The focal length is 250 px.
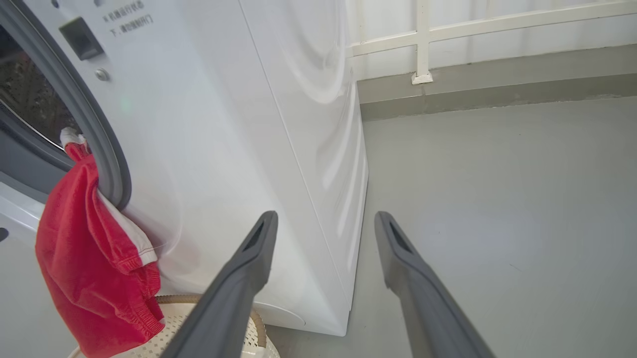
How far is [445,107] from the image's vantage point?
832 millimetres

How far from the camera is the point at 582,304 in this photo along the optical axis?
1.137 ft

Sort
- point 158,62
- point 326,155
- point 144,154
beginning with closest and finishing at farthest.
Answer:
point 158,62
point 144,154
point 326,155

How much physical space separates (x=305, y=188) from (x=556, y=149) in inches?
27.75

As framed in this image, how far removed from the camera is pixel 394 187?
2.066ft

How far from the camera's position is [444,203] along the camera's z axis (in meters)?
0.555

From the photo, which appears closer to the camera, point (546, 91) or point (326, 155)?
point (326, 155)

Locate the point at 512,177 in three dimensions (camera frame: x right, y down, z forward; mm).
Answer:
(450, -10, 562)

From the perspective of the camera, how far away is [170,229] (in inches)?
10.87

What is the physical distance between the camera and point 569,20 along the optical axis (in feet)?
2.351

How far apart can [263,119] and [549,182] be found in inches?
25.72

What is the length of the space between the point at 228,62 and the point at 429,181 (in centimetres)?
58.7

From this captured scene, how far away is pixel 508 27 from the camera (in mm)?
771

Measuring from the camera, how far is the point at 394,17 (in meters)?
0.838

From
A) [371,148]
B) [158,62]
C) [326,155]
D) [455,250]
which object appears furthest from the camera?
[371,148]

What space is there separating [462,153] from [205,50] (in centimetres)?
70.1

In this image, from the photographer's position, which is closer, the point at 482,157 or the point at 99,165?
the point at 99,165

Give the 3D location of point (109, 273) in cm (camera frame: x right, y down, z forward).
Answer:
(-26.9, 11.7, 29.7)

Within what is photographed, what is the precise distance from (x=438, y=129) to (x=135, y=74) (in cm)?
80.5

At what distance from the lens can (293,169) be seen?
8.37 inches

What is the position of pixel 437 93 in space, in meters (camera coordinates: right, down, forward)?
(0.400, -0.301, 0.821)

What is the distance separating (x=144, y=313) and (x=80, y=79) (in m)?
0.317

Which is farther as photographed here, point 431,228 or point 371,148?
point 371,148
